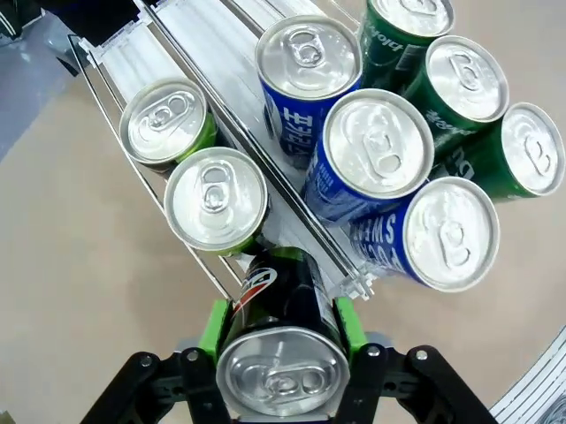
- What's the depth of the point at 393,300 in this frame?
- The camera is 0.269 metres from the point at 393,300.
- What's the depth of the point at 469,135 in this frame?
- The camera is 0.154 metres from the point at 469,135.
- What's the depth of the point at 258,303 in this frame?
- The camera is 0.123 metres from the point at 258,303.
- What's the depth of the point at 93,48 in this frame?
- The camera is 0.287 metres from the point at 93,48.
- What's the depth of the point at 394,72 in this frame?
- The camera is 0.177 metres from the point at 394,72.
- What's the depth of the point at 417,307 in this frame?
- The camera is 0.267 metres from the point at 417,307.
